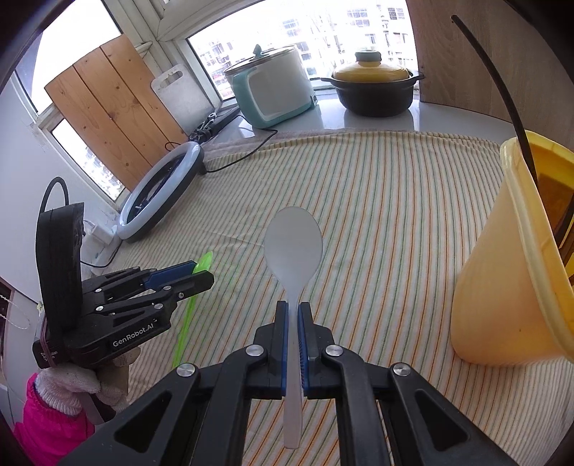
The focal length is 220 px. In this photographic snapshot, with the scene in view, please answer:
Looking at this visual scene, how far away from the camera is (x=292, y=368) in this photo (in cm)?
9.0

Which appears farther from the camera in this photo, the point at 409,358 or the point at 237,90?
the point at 237,90

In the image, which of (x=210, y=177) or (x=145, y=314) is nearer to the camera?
(x=145, y=314)

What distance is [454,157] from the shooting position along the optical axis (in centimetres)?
21.6

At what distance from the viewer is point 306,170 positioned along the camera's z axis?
286 millimetres

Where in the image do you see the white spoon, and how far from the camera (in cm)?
[293,247], 13.9 cm

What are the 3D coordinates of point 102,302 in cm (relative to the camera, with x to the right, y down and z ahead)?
(-14.2, 4.3, 12.0)

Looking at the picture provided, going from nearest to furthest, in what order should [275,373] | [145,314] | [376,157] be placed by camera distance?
[275,373], [145,314], [376,157]

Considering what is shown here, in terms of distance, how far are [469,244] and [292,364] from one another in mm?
199

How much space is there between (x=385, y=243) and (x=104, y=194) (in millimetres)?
564

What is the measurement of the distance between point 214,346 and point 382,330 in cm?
15.8

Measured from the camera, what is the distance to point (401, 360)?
140 mm

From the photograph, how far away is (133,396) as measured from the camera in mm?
183

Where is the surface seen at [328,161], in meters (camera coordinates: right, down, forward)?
(0.056, -0.117, 0.282)

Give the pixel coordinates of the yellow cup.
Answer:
(502, 258)

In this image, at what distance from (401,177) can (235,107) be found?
50.4 cm

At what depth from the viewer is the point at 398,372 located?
61 millimetres

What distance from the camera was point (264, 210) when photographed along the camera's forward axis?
0.884ft

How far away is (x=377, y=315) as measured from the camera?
166mm
